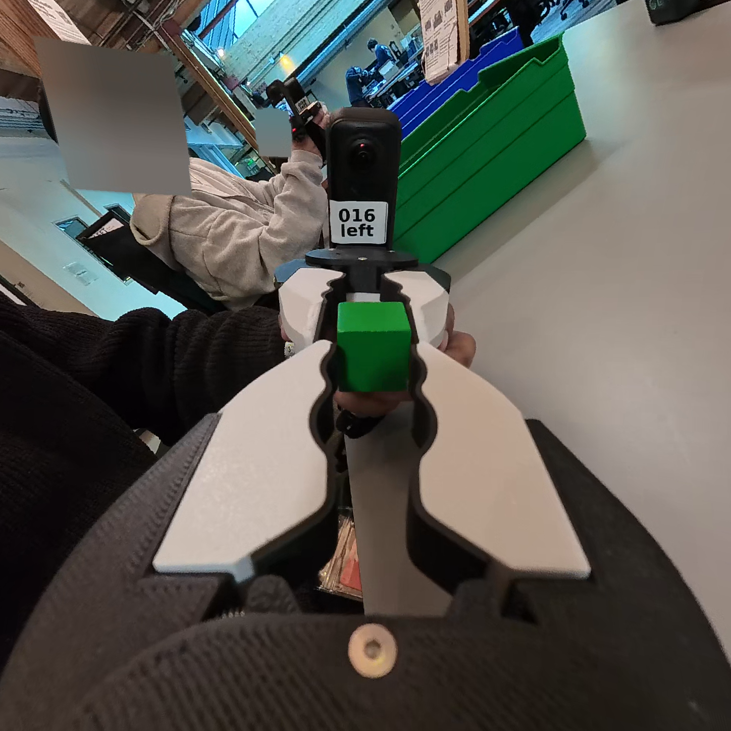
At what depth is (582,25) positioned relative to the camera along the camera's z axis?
2.796ft

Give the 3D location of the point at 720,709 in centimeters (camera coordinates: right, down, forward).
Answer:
(4.3, 4.2, 4.8)

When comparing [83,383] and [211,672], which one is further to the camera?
[83,383]

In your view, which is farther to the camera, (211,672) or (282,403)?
(282,403)

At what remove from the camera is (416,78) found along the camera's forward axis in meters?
4.58

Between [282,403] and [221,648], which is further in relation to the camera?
[282,403]

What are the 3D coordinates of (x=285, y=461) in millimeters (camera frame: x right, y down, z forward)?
(-16, 20, 83)

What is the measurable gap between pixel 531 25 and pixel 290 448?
16.320 feet

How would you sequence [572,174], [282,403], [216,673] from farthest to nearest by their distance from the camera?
[572,174], [282,403], [216,673]

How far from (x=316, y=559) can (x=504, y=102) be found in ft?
1.54

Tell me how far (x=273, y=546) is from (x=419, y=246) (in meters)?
0.44

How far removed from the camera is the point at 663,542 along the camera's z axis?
0.492 ft

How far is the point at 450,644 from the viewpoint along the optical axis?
0.05m

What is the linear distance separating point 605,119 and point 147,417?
58.9cm

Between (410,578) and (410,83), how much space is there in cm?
558.7

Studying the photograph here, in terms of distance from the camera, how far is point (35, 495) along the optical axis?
0.26 metres

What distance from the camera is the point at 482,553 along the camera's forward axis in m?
0.07

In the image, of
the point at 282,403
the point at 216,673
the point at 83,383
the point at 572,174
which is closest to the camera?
the point at 216,673

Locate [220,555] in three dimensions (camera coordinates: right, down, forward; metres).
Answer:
(-0.023, 0.030, 0.065)

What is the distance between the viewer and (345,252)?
0.27 meters

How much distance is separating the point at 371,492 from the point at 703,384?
19.4cm

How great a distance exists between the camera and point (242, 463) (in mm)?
82

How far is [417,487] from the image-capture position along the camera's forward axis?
0.08 meters
